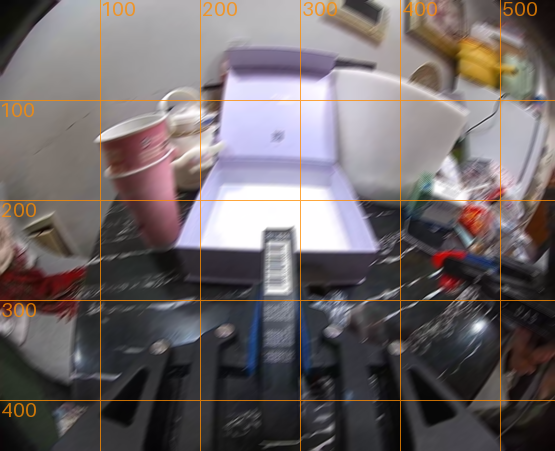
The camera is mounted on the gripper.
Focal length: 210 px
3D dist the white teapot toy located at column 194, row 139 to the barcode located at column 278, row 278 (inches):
12.1
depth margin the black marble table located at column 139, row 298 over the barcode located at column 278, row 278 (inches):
4.3
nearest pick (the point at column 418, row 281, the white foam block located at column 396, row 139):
point at column 418, row 281
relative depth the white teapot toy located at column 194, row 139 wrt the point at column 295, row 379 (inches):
9.1
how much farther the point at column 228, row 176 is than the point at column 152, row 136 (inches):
8.6
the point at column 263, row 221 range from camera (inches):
12.9
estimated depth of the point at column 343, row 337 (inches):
2.9
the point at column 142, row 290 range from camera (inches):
8.9
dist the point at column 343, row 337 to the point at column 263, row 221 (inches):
10.4
